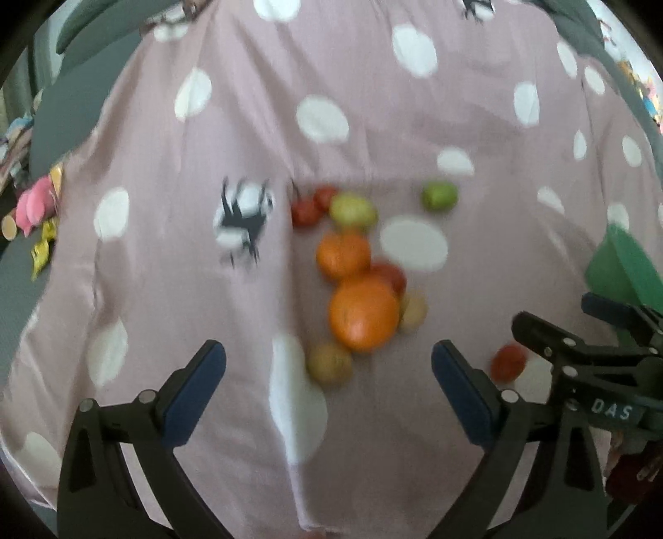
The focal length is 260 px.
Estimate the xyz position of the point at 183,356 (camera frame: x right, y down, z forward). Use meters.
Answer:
(-0.106, 0.061, 0.153)

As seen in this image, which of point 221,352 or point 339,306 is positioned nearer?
point 221,352

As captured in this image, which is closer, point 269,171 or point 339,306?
point 339,306

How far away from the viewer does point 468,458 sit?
10.8cm

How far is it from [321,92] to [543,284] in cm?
33.5

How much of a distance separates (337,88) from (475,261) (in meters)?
0.261

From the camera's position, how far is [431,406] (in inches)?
5.30

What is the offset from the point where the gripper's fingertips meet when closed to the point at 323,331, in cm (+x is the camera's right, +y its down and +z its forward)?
(-0.6, 0.6, 4.0)

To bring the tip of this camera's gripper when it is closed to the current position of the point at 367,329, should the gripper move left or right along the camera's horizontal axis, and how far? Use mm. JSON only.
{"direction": "right", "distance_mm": 20}

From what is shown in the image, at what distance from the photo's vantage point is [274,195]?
0.240m

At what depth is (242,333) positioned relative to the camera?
168mm

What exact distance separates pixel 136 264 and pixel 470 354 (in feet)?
1.035

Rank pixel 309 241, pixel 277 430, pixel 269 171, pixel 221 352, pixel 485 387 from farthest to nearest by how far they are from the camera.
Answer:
pixel 269 171, pixel 309 241, pixel 277 430, pixel 221 352, pixel 485 387

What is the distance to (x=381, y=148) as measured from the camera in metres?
0.278

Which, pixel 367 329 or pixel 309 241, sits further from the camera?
pixel 309 241

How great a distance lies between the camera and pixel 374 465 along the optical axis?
11.1cm

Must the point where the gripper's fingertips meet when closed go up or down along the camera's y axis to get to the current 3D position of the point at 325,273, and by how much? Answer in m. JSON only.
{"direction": "up", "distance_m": 0.034}

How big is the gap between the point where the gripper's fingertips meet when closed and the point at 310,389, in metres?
0.033

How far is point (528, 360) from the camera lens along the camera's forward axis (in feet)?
0.479

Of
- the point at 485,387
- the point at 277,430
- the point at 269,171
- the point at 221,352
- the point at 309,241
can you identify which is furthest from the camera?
the point at 269,171

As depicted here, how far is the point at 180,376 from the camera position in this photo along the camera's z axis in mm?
75

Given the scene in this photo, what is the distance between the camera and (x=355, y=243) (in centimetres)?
18.3

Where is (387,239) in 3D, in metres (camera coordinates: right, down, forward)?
(0.052, -0.030, 0.234)

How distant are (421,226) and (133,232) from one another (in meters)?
0.321

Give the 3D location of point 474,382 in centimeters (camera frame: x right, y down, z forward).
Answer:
(5.0, 3.9, 7.3)

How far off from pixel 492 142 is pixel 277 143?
0.312 metres

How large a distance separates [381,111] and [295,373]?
1.035 ft
